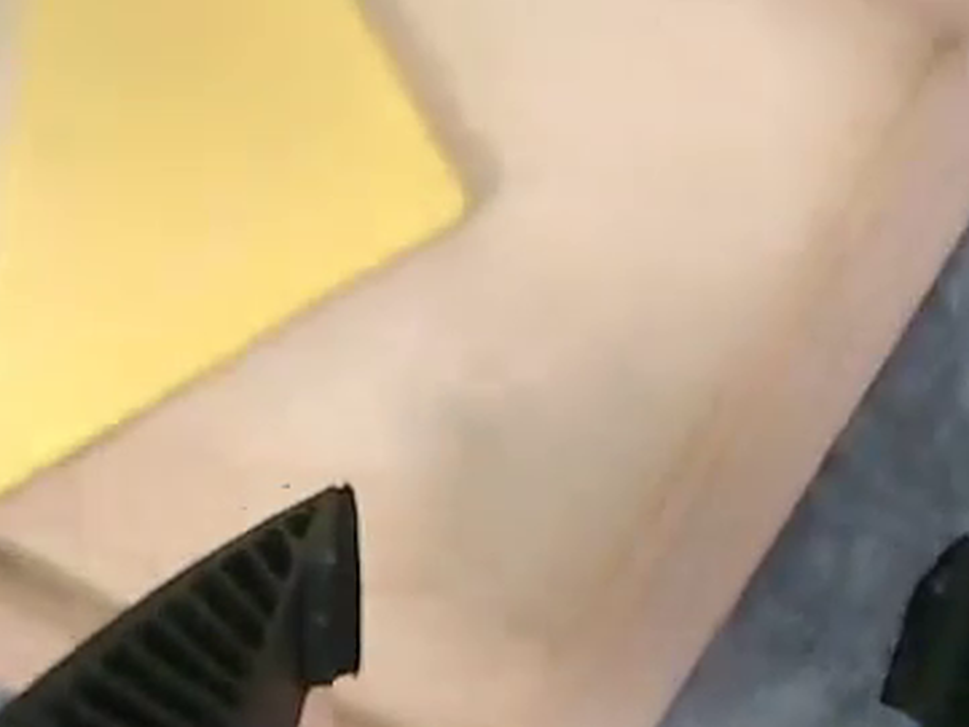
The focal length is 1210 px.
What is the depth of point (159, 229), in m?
0.132
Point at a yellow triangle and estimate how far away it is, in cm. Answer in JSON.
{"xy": [218, 156], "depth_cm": 13.0}
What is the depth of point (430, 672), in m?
0.146
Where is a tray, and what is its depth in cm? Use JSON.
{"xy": [731, 71], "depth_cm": 13.0}
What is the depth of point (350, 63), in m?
0.127
